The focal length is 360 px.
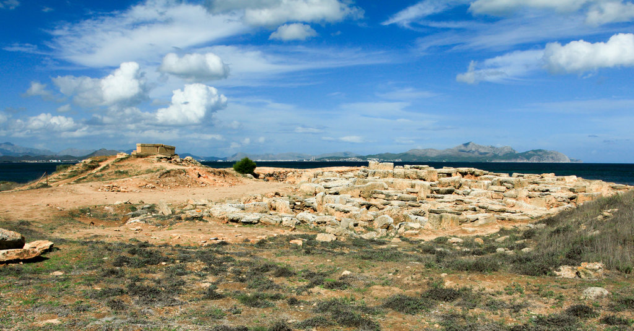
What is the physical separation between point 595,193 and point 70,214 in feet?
76.2

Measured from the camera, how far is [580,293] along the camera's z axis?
20.1 ft

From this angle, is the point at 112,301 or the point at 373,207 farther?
the point at 373,207

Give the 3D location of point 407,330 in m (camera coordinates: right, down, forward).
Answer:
(1.35, 2.45, 5.39)

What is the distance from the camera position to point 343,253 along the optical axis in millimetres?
10109

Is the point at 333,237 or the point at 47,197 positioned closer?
the point at 333,237

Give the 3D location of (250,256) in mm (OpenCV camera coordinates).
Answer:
(-1744, 2385, 9523)

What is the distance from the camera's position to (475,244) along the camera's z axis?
1084 centimetres

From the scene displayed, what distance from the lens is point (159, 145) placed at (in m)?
32.6

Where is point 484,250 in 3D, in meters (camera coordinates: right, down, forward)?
(4.53, 2.31, 9.84)

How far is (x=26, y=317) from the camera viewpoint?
531 cm

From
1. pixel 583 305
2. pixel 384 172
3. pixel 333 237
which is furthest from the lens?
pixel 384 172

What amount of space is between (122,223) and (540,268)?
14.1 meters

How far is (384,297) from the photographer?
22.1 ft

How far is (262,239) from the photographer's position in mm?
11320

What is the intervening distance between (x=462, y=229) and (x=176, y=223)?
1059 centimetres

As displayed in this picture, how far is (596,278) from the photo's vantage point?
6910 millimetres

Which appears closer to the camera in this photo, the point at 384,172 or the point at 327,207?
the point at 327,207

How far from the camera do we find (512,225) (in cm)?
1358

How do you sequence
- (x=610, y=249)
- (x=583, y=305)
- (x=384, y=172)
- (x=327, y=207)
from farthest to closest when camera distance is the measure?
(x=384, y=172) > (x=327, y=207) > (x=610, y=249) > (x=583, y=305)

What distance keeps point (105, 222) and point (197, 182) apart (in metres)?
12.5

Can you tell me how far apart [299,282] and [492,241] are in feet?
22.5

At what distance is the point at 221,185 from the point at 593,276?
79.4 ft
